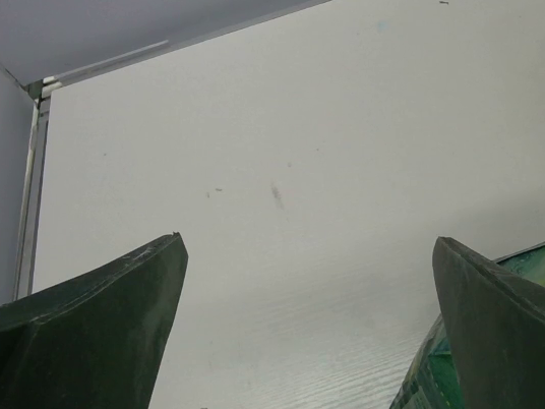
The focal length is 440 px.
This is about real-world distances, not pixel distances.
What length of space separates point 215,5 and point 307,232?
1.193 feet

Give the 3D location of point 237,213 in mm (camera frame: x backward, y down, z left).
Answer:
(-457, 9, 34)

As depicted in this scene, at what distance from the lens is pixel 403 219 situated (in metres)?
0.403

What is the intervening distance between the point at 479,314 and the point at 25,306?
0.319ft

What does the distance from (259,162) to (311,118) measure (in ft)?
0.251

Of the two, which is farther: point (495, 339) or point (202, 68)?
point (202, 68)

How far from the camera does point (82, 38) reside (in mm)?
617

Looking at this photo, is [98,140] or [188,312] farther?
[98,140]

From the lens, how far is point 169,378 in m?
0.396

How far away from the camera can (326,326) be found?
14.86 inches

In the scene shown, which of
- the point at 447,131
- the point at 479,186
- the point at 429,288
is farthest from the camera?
the point at 447,131

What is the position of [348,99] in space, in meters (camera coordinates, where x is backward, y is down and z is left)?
(-0.487, -0.118, -0.086)

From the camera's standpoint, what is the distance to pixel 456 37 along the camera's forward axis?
48.8cm

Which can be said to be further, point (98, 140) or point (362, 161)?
point (98, 140)

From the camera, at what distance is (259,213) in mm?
450

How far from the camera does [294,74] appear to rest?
1.725 ft

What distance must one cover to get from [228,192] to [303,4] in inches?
11.61

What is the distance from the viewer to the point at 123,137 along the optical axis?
0.553 metres

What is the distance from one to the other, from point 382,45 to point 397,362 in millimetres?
358

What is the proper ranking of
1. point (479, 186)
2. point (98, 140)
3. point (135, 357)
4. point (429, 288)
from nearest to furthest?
point (135, 357) < point (429, 288) < point (479, 186) < point (98, 140)

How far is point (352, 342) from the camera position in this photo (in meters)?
0.365

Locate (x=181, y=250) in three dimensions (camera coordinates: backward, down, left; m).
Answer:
(-0.152, 0.015, 0.030)

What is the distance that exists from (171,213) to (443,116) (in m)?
0.304
